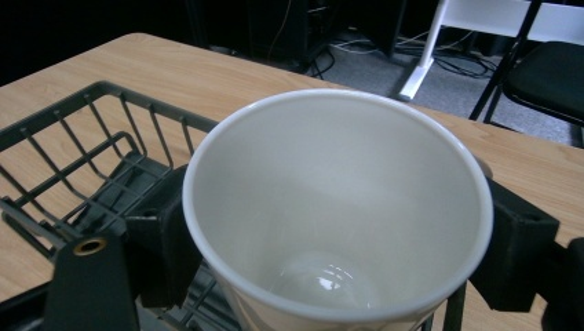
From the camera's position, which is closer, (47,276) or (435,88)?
(47,276)

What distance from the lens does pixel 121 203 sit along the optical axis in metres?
0.213

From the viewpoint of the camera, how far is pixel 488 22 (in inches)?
54.02

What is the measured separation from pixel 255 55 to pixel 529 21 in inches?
46.29

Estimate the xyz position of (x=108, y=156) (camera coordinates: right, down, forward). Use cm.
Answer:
(-18.3, -0.9, 29.8)

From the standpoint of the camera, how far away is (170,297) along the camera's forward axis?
0.232 feet

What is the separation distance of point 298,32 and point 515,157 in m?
1.333

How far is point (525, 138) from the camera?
0.313 m

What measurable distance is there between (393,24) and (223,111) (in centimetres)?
135.7

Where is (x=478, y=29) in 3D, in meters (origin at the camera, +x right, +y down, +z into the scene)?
(0.888, -0.642, 1.409)

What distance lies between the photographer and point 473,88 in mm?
1479

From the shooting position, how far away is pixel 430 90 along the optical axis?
1.468 meters

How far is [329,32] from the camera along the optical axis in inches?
68.85

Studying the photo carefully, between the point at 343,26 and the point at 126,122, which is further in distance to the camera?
the point at 343,26

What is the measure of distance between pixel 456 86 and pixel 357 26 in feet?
2.183

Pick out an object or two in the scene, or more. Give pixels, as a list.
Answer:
- cup (338, 200)

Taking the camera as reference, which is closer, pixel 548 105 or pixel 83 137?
pixel 83 137

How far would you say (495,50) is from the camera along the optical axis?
1.668 meters
